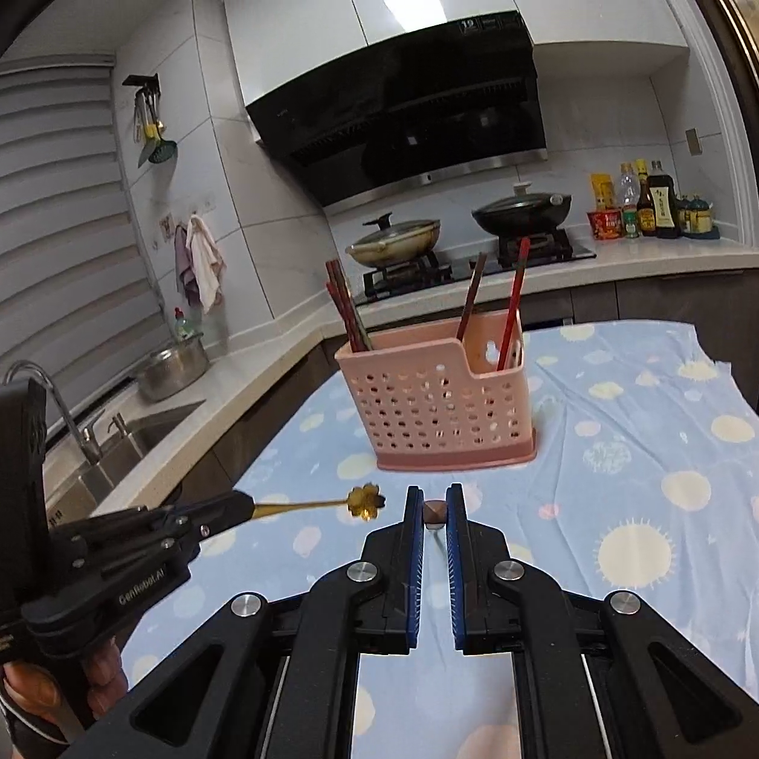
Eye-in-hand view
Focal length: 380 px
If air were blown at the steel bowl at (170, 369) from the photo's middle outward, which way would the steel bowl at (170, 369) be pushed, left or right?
left
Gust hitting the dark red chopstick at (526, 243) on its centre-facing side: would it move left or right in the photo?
right
